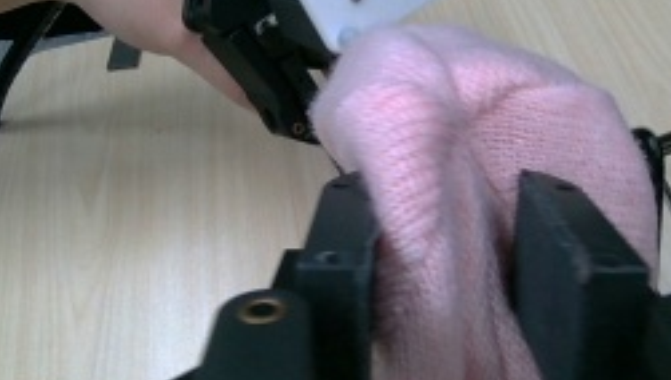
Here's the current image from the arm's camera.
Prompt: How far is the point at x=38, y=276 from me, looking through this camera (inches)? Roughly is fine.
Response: The point at x=38, y=276 sits 13 inches from the camera.

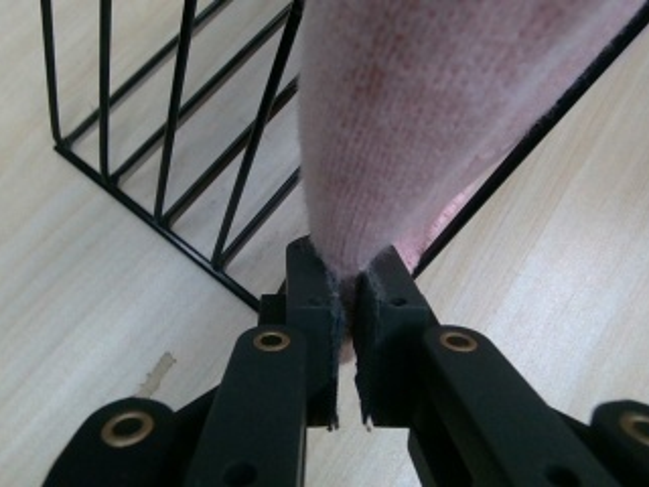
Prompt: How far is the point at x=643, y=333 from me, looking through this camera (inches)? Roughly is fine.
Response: The point at x=643, y=333 sits 8 inches from the camera.

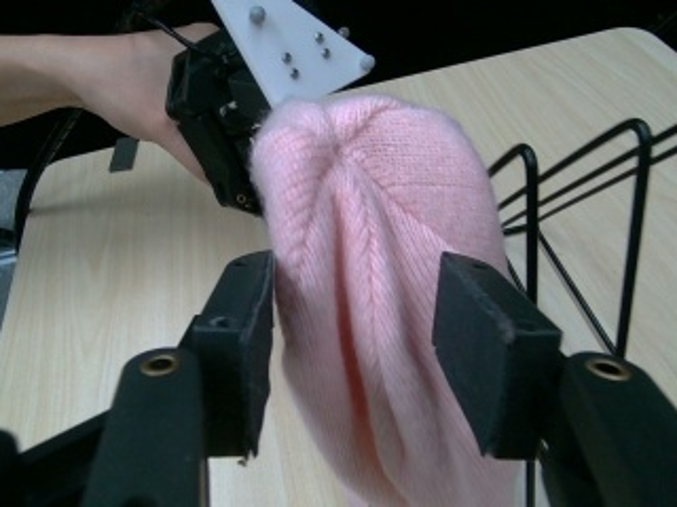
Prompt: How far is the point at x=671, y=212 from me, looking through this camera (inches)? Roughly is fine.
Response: The point at x=671, y=212 sits 13 inches from the camera.

